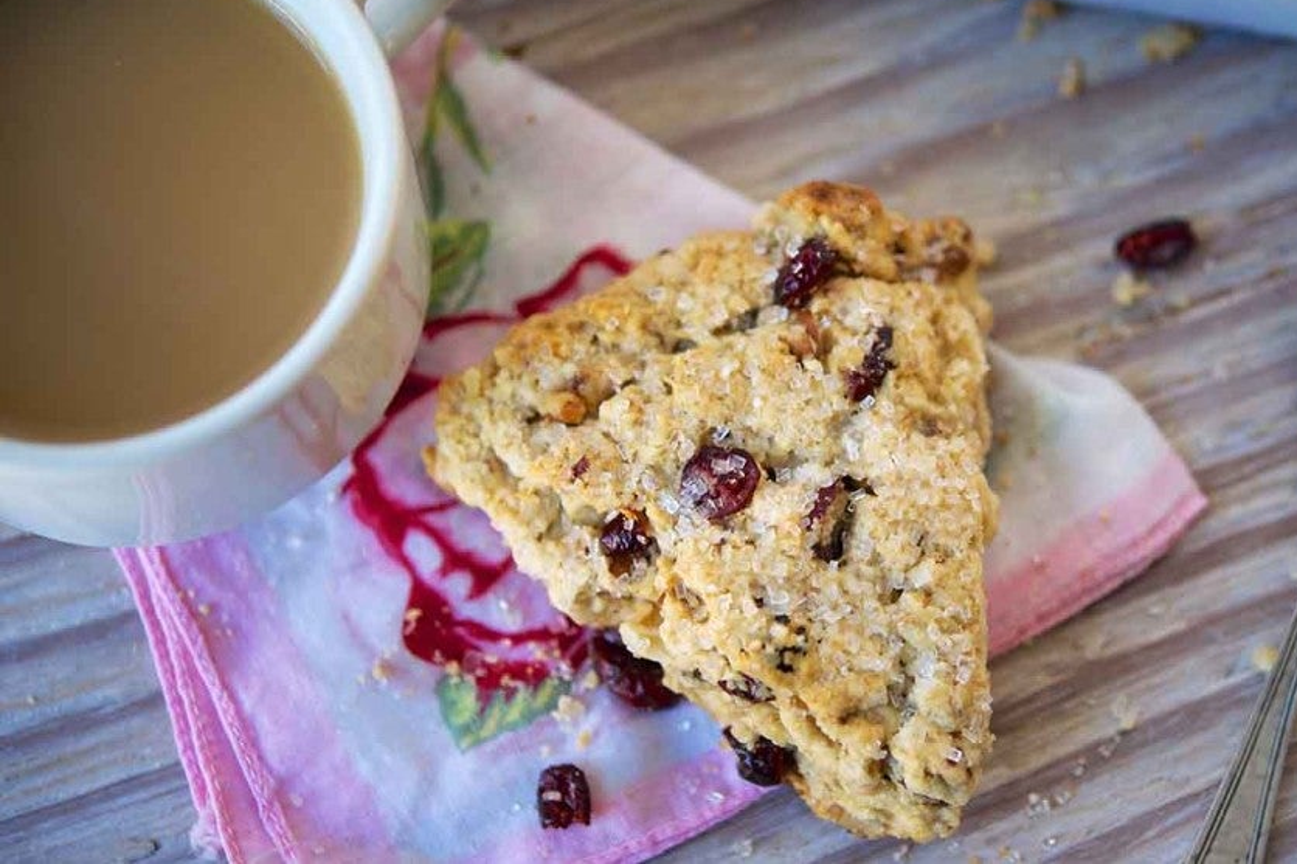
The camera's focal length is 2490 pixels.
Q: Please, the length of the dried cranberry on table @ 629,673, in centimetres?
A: around 1.7 centimetres
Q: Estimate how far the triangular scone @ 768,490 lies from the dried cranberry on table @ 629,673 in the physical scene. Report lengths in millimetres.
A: Best guess: 43 millimetres.
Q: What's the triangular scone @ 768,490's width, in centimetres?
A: That'd be about 7.4 centimetres.
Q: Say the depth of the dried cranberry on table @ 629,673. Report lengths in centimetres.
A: I'd say 39.6 centimetres.
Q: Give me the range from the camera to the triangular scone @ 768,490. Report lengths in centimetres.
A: Estimated at 37.5 centimetres.
